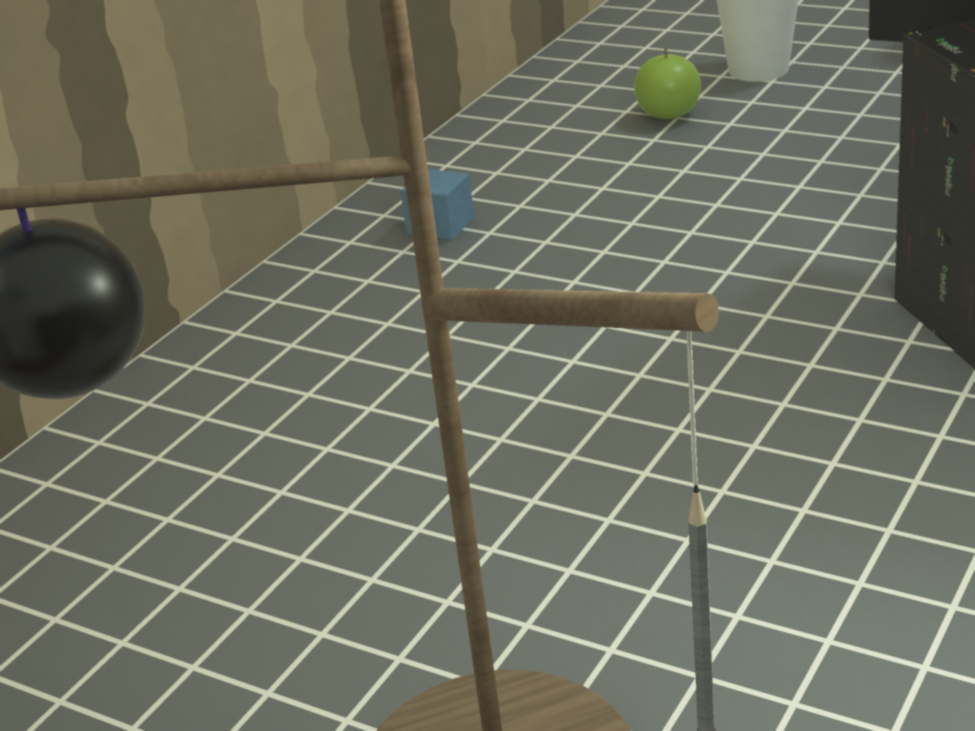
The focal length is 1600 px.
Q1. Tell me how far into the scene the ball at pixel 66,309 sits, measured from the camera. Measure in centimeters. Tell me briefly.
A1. Approximately 56.1 cm.

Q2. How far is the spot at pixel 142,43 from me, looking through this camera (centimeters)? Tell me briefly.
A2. 112.9 cm.

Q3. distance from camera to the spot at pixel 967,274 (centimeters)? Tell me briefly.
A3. 103.5 cm or so.

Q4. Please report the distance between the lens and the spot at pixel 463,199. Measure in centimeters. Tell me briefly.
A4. Depth: 130.0 cm.

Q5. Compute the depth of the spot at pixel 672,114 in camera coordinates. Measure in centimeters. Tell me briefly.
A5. 143.9 cm, roughly.

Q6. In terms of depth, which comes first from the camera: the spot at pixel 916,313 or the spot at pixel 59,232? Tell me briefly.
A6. Looks like the spot at pixel 59,232.

